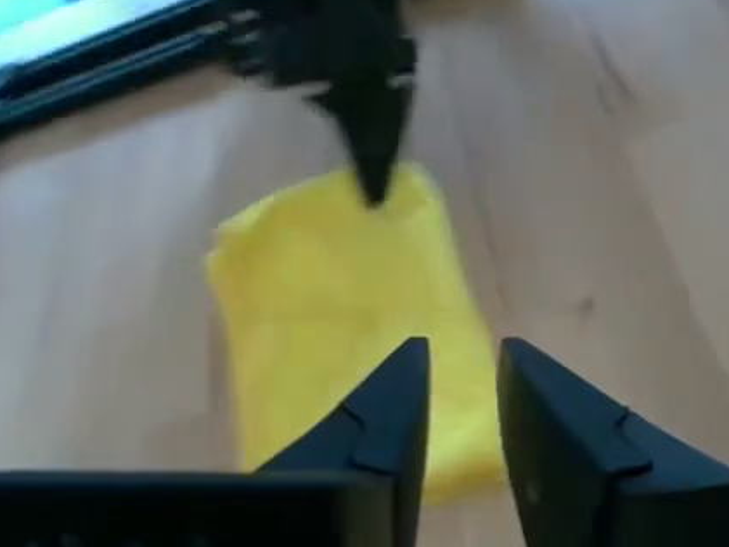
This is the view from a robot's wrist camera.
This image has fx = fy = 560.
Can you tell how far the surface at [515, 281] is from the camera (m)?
Maybe 0.321 m.
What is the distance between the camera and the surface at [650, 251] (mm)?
About 299 mm.
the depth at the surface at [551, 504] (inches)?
Somewhere near 2.8 in.
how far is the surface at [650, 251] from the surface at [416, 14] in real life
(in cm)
About 28.5 cm.
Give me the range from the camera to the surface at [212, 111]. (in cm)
That's 49.5 cm.
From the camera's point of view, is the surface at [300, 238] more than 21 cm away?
yes
